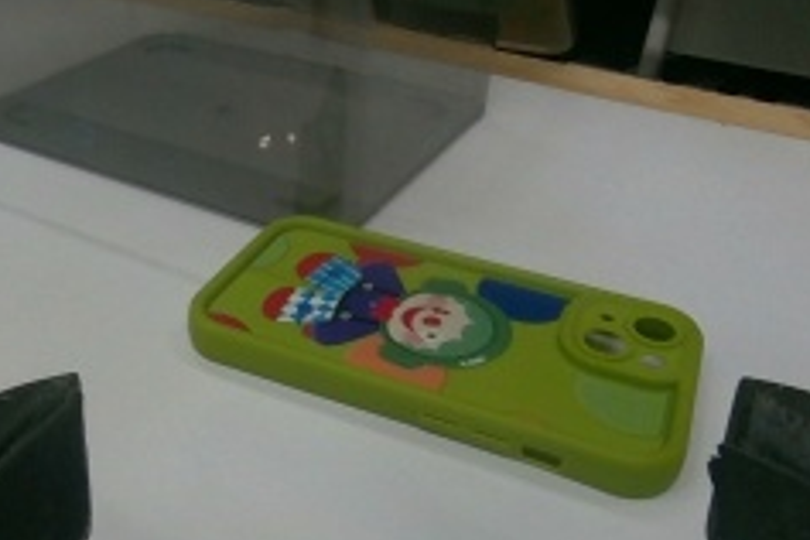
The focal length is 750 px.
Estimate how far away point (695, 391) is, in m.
0.208
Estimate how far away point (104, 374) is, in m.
0.231
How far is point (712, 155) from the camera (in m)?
0.344
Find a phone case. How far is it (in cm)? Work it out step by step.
Pixel: (538, 367)
Endpoints: (231, 263), (691, 416)
Size in pixels = sqrt((691 - 231)**2 + (416 - 263)**2) = 485 px
Actual size ~ 14.9 cm
Depth = focal length * actual size / size in pixels = 750 * 14.9 / 485 = 23.0 cm
